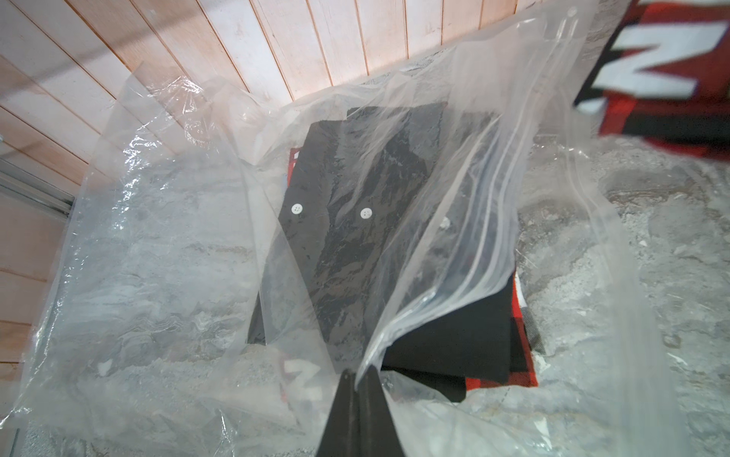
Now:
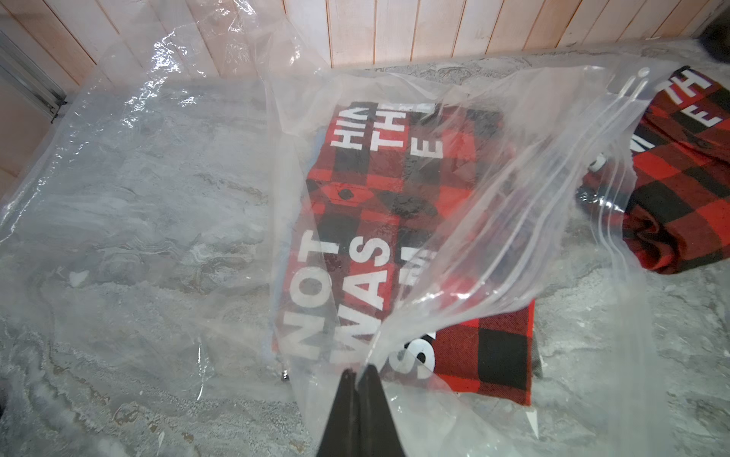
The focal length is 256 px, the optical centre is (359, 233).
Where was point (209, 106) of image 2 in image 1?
[190, 177]
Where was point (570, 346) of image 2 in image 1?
[573, 340]
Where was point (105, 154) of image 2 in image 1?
[111, 247]
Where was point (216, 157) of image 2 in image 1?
[202, 224]
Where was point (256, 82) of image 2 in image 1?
[227, 141]
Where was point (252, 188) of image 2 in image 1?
[237, 246]
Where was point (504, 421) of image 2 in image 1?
[513, 434]
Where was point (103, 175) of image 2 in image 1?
[112, 266]
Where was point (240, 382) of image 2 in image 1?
[251, 440]
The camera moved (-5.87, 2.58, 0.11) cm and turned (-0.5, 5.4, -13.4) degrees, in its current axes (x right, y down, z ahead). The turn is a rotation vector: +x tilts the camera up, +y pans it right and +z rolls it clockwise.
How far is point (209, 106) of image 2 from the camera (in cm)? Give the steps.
Match in image 1: (190, 177)
Lens distortion: small, but non-square pixels can throw off triangulation
Estimated depth: about 39.9 cm
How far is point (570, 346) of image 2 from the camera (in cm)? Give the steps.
Match in image 1: (573, 340)
Lens distortion: small
Without the rotation = (573, 340) rotated by (0.5, -5.4, 13.4) degrees = (507, 371)
Disparity in x = 507 - 570 = -63 px
Pixels from centre = 507 - 359 = 148 px
Depth = (focal length * move right - pixels from centre * move ahead) / disparity = (256 * (-5.87) - 148 * 0.11) / (-63) = (-1502.72 - 16.28) / (-63) = -1519 / (-63) = 24.1 cm
